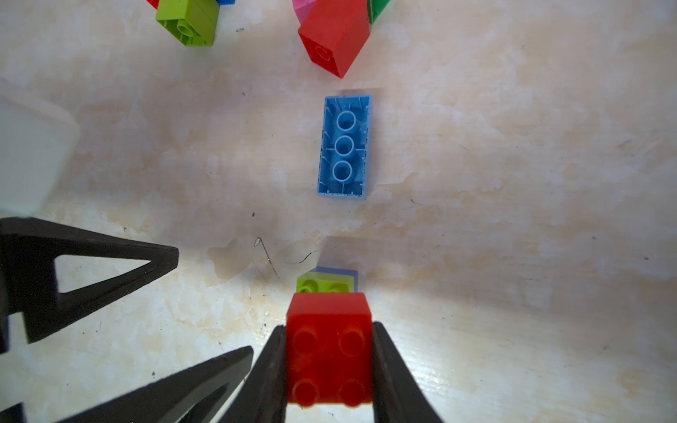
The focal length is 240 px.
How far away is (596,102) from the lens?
14.5cm

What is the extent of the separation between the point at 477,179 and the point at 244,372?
176 mm

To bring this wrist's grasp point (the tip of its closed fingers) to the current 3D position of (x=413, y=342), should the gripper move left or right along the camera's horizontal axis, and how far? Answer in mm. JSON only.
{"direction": "right", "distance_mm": 55}

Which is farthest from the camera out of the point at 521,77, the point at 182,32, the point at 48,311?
the point at 182,32

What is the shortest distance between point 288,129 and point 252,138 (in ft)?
0.11

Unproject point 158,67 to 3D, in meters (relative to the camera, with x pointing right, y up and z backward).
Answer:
(-0.173, 0.127, -0.239)

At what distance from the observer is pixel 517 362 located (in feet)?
0.47

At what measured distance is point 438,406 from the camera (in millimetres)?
150

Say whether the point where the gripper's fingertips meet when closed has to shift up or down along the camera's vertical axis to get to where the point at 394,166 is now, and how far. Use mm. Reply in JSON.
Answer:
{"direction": "up", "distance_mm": 75}

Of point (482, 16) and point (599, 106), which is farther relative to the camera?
point (482, 16)

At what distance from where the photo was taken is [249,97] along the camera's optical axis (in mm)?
209

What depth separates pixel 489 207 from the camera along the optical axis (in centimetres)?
15.4

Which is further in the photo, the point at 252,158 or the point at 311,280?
the point at 252,158

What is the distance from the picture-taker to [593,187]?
0.14 m

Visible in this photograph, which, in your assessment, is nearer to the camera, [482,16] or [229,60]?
[482,16]

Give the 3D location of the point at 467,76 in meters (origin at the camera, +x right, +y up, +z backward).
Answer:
(0.096, 0.083, -0.165)

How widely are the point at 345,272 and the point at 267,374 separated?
4.04 inches

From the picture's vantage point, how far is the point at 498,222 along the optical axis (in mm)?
152

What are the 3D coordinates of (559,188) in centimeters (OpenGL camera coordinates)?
(14.1, 0.9, -14.5)

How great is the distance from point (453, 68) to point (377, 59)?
0.06m

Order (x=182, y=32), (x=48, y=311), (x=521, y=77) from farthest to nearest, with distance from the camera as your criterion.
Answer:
(x=182, y=32) → (x=521, y=77) → (x=48, y=311)

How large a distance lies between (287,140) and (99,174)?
8.29 inches

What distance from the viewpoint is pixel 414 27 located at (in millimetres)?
178

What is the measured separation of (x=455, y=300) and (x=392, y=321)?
43 mm

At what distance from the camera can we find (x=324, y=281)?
140 mm

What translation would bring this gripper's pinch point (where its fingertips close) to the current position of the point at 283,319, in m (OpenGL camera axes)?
(-0.036, -0.032, -0.086)

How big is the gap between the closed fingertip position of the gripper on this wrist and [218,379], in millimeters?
55
